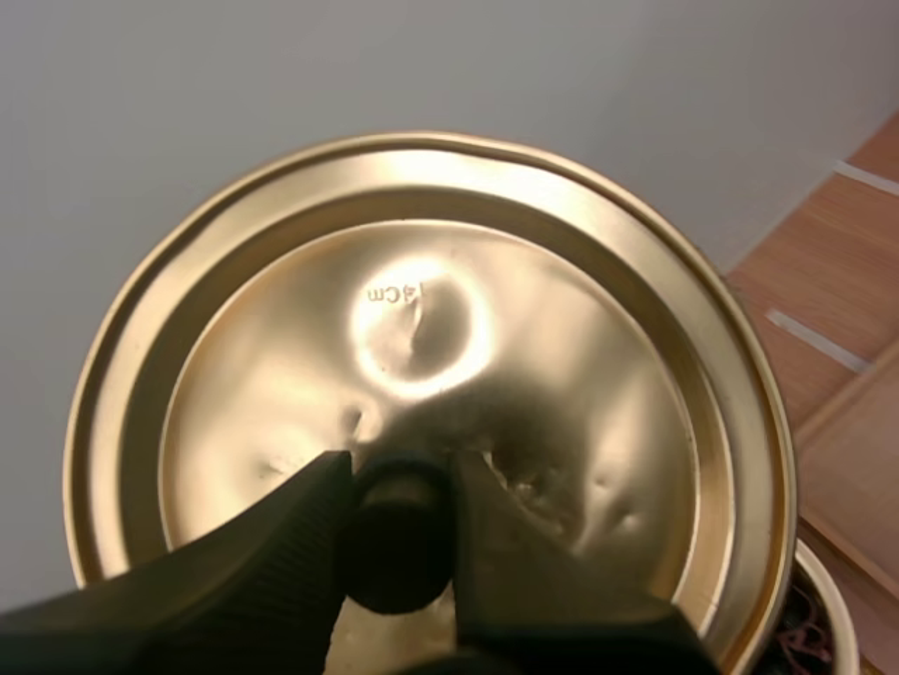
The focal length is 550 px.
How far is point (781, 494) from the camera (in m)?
0.130
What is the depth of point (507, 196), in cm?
13.0
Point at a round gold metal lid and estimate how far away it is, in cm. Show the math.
Position in the image: (472, 288)
Edge pixels: (99, 335), (787, 430)
Apparent size = √((787 − 99)² + (430 − 335)²) = 695 px
True size ≈ 16.7 cm
Distance = focal length × true size / apparent size = 550 × 16.7 / 695 = 13.2 cm
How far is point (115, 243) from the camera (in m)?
0.228
